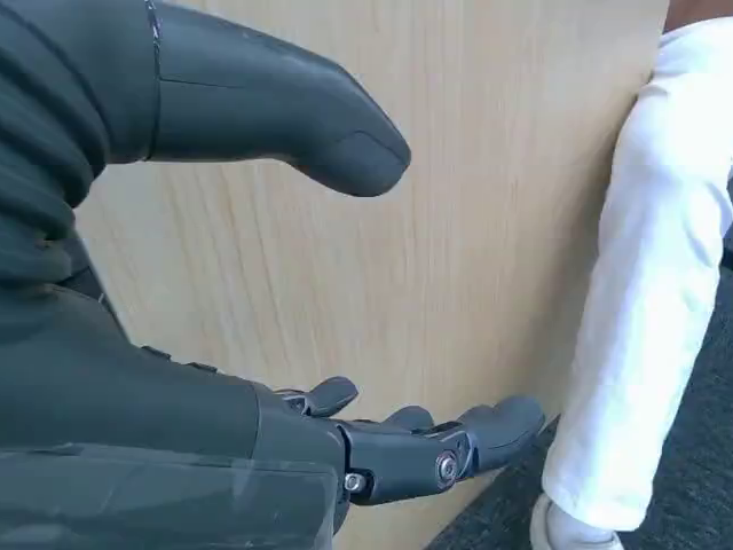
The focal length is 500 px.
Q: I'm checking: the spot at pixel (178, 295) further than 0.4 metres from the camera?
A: nope
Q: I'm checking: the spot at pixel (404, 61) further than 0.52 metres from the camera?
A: nope
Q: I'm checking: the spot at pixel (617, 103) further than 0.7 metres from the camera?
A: nope
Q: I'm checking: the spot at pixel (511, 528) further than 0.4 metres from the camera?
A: yep
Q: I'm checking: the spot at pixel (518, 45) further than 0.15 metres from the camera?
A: yep
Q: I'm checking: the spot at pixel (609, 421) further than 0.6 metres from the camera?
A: nope
